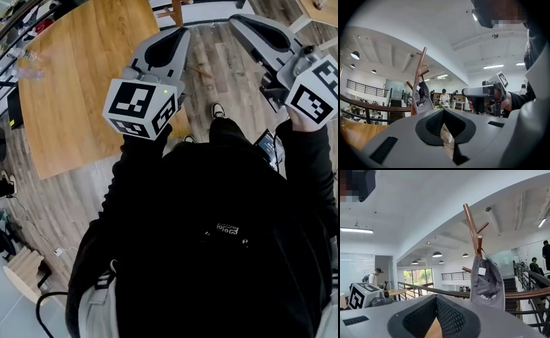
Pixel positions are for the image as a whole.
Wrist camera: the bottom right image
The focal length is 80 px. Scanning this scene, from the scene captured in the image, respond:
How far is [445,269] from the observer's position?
8736mm

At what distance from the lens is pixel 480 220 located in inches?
154.06

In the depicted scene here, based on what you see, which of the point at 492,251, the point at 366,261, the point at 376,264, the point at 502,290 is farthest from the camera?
the point at 492,251

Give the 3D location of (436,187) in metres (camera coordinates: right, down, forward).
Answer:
(-0.178, -1.724, 1.646)

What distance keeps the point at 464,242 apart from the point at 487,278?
5856 millimetres

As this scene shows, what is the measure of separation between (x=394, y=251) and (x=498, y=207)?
5.351 meters

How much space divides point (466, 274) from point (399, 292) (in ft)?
20.392

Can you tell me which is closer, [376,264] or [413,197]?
[413,197]

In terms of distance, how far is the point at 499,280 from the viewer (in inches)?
10.39

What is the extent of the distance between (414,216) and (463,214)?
6.139ft

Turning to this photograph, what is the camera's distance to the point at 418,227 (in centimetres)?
202.9

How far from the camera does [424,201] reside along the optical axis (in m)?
1.976

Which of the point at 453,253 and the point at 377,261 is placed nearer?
the point at 377,261

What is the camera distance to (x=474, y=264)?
0.333 meters

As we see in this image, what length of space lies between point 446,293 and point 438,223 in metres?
1.288

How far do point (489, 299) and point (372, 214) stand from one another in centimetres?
399.6

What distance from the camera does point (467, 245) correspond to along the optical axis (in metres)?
6.901

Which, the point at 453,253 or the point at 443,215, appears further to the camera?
the point at 453,253

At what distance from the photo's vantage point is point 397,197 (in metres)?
1.954

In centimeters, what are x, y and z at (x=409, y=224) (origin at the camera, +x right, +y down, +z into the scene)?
(-133.2, -115.4, 263.6)

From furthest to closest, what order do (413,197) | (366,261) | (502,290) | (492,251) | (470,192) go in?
(492,251) > (366,261) > (413,197) > (470,192) > (502,290)

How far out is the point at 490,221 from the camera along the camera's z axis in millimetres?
3925

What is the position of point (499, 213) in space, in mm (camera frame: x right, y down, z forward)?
(2682, -2009, 3204)
